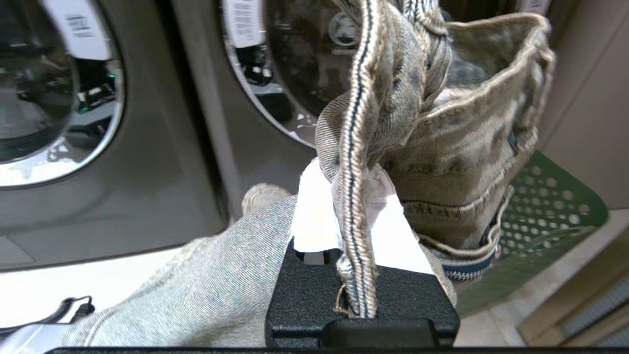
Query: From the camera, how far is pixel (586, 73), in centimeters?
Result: 60 cm.
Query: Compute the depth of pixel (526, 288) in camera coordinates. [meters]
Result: 0.75 m.
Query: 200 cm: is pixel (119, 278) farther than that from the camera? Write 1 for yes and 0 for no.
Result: 0
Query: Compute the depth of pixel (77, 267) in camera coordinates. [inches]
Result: 32 in.
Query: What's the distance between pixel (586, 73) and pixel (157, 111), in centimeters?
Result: 81 cm.
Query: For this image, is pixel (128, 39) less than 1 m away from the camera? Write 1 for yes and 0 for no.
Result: 1
